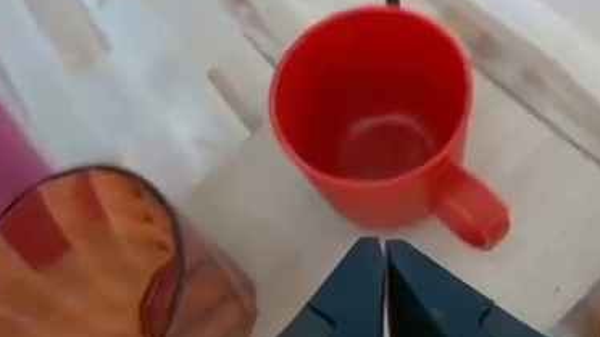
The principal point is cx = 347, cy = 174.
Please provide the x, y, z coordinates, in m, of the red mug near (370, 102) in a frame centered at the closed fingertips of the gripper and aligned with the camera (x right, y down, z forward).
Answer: (0.004, -0.057, 0.186)
